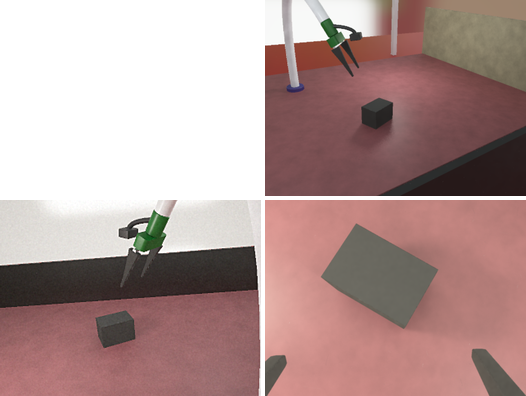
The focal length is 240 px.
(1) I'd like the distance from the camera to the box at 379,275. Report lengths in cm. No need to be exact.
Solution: around 28 cm
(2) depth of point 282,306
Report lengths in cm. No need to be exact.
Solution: around 36 cm
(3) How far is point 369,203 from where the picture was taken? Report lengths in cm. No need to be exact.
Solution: around 38 cm
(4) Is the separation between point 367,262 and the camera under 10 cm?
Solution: no
